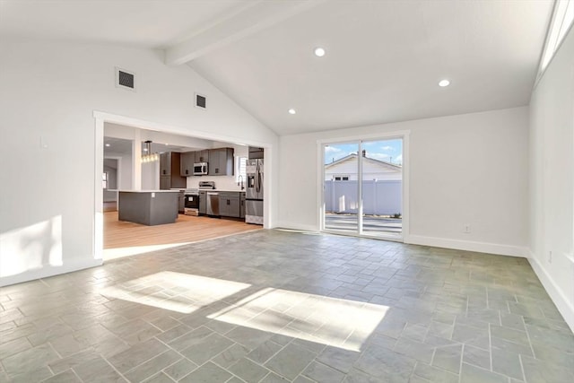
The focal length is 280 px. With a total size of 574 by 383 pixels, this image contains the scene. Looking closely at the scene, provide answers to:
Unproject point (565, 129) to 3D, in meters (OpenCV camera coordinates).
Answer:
(2.43, -0.54, 2.42)

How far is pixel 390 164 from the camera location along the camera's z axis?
223 inches

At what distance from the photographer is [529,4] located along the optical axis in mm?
2736

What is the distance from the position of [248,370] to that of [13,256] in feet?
10.2

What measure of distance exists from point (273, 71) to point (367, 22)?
174 cm

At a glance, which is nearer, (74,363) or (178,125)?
(74,363)

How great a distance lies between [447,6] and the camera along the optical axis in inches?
116

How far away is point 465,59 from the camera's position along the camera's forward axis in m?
3.61

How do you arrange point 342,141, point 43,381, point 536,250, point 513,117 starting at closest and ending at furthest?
point 43,381
point 536,250
point 513,117
point 342,141

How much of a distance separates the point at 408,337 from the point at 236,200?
22.9 feet

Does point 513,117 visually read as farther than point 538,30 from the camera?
Yes

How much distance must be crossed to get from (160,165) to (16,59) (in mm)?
8193

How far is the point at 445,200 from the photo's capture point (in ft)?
16.1

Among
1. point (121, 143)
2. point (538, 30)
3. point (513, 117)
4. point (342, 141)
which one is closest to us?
point (538, 30)

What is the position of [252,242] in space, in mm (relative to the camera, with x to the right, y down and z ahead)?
(-654, 969, 5254)

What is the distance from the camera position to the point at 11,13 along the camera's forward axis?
8.17ft

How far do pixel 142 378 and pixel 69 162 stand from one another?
3019 millimetres

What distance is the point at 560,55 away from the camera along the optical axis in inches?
102

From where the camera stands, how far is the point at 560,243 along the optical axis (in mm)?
2514

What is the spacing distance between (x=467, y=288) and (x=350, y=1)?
3.40 metres

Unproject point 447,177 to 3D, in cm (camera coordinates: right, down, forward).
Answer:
(283, -25, 488)

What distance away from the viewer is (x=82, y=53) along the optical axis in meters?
3.54

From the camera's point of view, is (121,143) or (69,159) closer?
(69,159)
